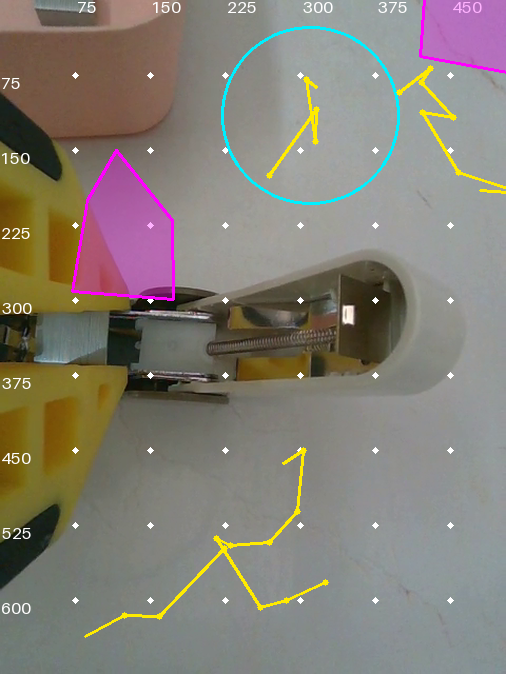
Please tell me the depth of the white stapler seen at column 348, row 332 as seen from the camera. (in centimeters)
Roughly 6.7 cm.

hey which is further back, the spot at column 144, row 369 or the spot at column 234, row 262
Probably the spot at column 234, row 262.

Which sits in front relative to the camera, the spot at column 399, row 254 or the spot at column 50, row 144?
The spot at column 50, row 144 is closer.

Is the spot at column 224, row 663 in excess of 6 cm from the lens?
yep

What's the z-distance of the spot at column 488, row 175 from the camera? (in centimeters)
It's roughly 14.8 cm from the lens.

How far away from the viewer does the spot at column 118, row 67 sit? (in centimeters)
9.9 cm, roughly.

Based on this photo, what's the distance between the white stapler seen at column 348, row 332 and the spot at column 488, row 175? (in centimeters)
I get 12.1 cm.

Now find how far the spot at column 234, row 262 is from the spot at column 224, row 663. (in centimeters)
Approximately 11.1 cm.

